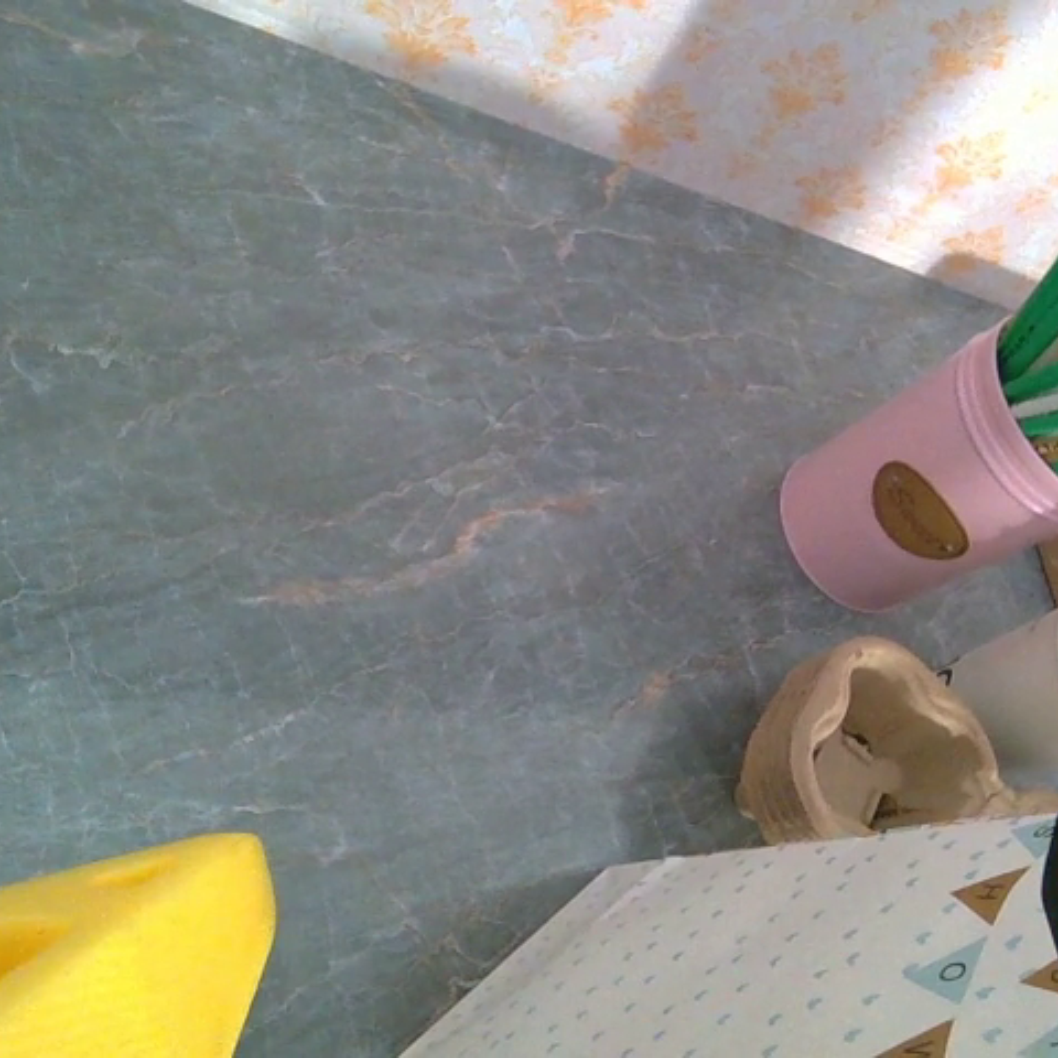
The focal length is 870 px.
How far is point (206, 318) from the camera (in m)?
0.375
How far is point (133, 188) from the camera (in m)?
0.382
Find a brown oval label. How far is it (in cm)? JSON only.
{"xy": [915, 519], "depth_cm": 42.7}
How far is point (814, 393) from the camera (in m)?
0.561
